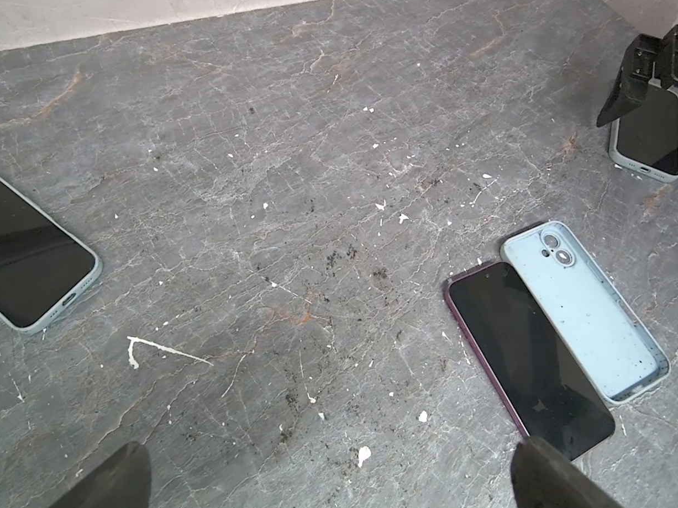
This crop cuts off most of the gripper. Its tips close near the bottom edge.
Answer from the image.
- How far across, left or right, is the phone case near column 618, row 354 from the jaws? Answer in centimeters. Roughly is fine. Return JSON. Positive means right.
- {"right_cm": 24}
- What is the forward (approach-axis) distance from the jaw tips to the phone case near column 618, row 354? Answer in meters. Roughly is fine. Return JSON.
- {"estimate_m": 0.18}
